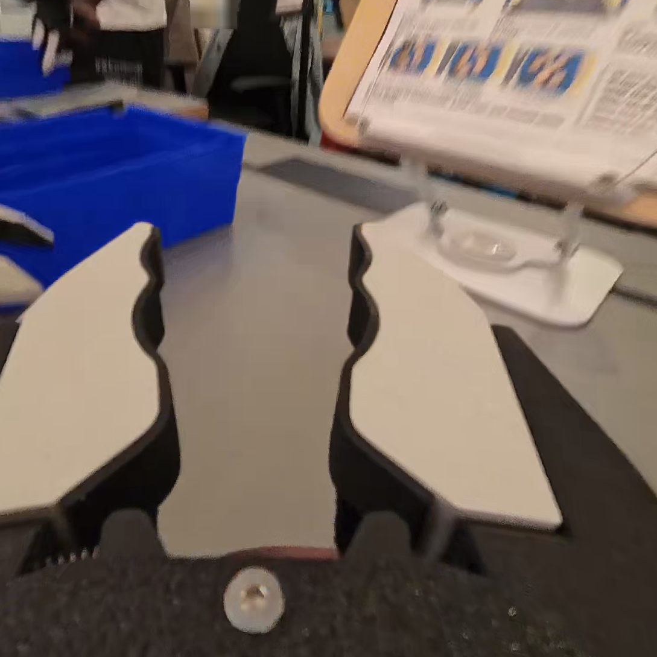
Would you say the surface at [216, 250] is behind the surface at [629, 539], depth-wise, from the camera's view? Reply YES or NO. YES.
Compare the surface at [329, 262] with the surface at [38, 652]: which one is closer to the camera? Tell me briefly. The surface at [38, 652] sits closer.
How far off is the surface at [351, 327] from whoever took this picture? Tell me briefly. Depth: 10.9 centimeters.
Where along the depth axis is the surface at [574, 494], counting from the camera? Tell me briefly. 7.2 centimeters, roughly.
I'd like to know the distance between the surface at [329, 262] and the surface at [629, 539]. Tell me briefly. ~42.7 centimeters
